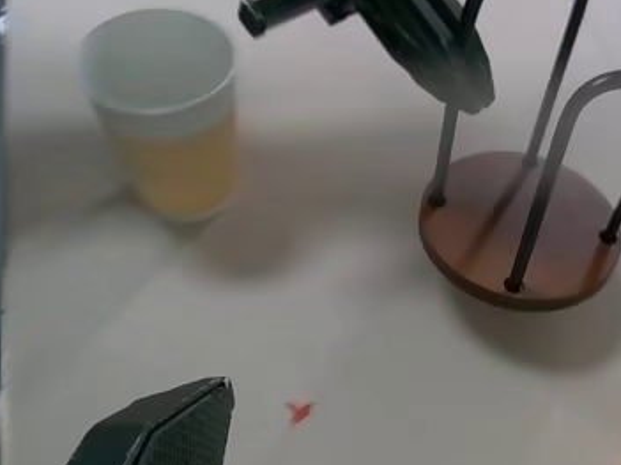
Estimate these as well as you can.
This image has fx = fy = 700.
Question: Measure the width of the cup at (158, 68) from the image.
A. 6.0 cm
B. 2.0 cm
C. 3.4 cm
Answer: A

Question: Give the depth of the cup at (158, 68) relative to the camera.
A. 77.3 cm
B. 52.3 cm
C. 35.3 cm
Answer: C

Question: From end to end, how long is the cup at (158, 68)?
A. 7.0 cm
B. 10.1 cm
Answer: B

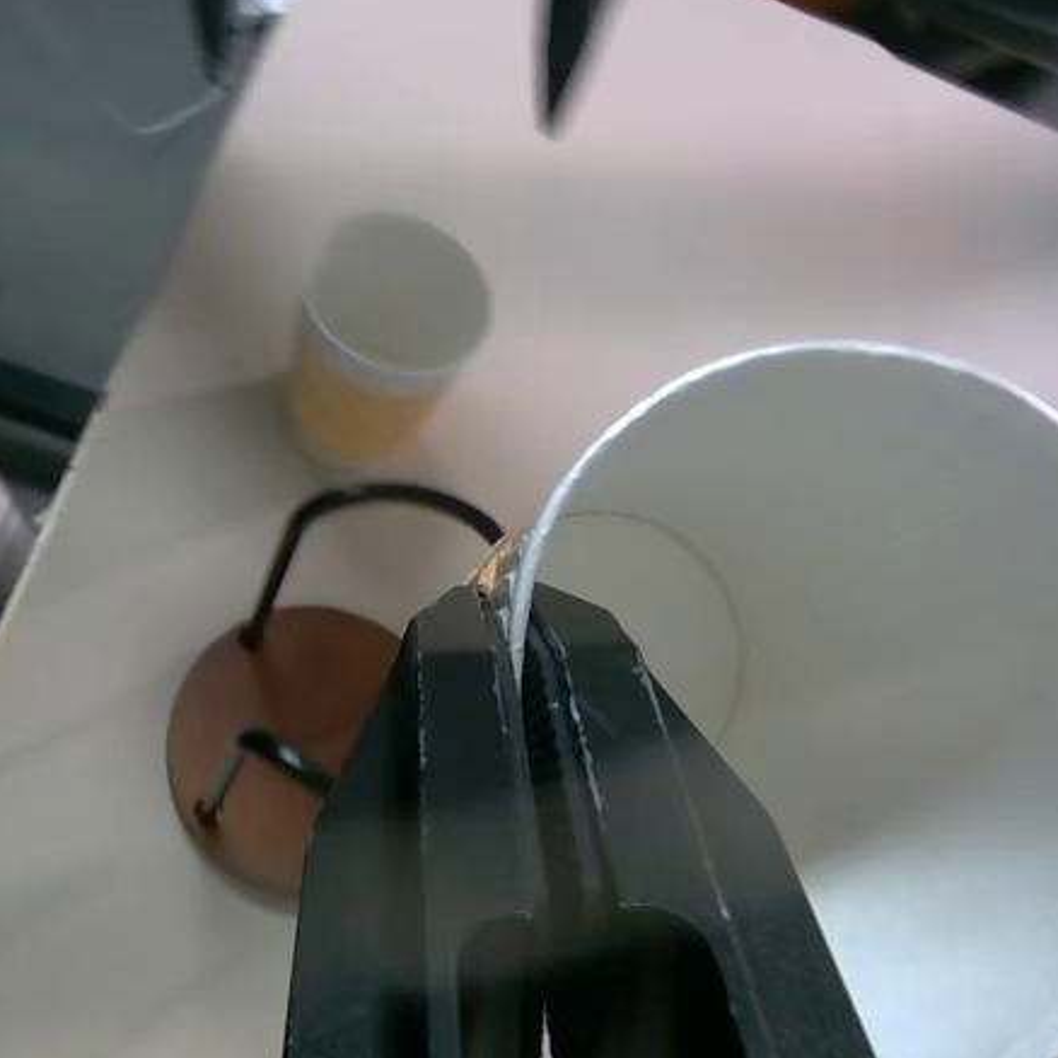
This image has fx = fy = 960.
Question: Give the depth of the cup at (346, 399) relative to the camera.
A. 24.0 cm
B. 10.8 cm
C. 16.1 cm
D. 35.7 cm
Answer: D

